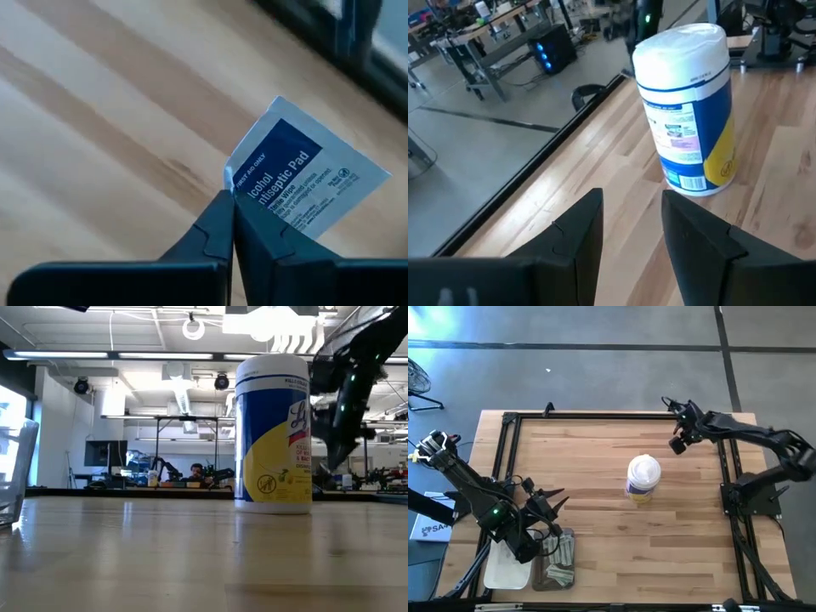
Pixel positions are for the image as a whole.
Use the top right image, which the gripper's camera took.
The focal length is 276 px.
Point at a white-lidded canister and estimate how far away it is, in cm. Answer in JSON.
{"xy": [690, 110], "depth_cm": 30.4}
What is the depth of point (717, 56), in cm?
28.6
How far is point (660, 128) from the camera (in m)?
0.344
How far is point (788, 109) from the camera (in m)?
0.513
